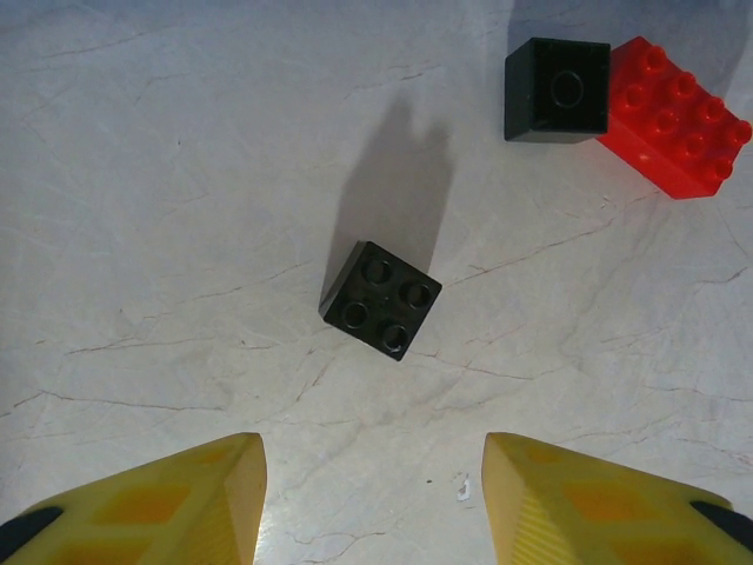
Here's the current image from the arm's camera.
Would the gripper fingertips undershoot the black four-stud brick at (379, 300) given a forward move of 1.7 inches? True or false? -> true
To get to the black four-stud brick at (379, 300), must the red eight-stud brick at (677, 114) move right or left in the picture? -> left
relative to the black four-stud brick at (379, 300), is the red eight-stud brick at (677, 114) down or up in the photo -> up
